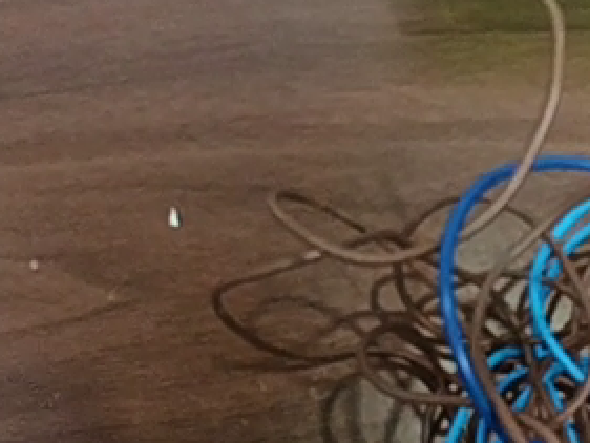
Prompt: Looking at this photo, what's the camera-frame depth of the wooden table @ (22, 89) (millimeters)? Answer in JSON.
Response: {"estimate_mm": 192}

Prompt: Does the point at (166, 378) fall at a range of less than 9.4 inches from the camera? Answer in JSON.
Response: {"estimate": true}

